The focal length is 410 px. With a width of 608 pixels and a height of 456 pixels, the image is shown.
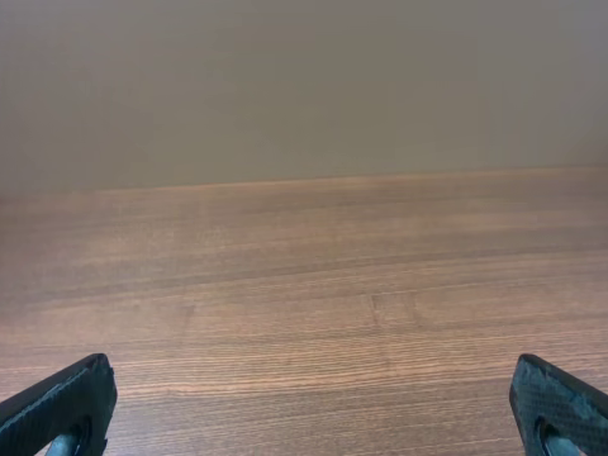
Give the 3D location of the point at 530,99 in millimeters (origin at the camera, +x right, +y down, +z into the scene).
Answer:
(318, -181, 565)

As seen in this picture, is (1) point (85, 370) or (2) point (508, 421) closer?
(1) point (85, 370)

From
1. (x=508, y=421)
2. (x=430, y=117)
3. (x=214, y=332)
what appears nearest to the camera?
(x=508, y=421)

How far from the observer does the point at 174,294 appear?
1.293ft

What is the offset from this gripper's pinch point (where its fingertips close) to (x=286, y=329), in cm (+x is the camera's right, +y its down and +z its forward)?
(-1.6, 5.2, 25.1)

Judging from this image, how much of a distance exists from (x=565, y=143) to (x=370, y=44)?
338 mm

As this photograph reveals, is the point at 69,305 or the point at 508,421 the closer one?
the point at 508,421

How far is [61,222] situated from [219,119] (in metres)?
0.24

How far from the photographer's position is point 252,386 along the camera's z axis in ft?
0.98

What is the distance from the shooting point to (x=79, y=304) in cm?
38.7

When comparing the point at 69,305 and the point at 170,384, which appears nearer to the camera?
the point at 170,384

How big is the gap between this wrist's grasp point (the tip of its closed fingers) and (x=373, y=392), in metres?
0.21

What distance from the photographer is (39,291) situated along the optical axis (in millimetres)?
405

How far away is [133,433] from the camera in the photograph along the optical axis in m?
0.27

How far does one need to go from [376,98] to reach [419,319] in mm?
330

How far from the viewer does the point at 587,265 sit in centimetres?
40.5

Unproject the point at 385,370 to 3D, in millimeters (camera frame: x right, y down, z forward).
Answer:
(61, 106, 304)

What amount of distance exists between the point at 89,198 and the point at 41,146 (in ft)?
0.31

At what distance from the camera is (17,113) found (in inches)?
21.81

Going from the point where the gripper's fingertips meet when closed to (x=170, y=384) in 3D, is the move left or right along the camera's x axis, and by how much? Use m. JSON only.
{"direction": "left", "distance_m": 0.100}

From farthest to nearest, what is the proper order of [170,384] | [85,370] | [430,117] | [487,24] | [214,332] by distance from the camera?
[430,117]
[487,24]
[214,332]
[170,384]
[85,370]

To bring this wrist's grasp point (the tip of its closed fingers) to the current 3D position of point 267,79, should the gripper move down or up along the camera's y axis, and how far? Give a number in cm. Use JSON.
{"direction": "up", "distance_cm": 22.9}

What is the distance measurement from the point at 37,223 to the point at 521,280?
0.57 metres

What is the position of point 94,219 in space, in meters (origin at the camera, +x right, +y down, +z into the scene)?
(-0.268, -0.010, 0.533)

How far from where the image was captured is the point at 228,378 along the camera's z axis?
306 mm

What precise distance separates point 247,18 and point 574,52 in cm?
43.2

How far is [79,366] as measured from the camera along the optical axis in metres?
0.09
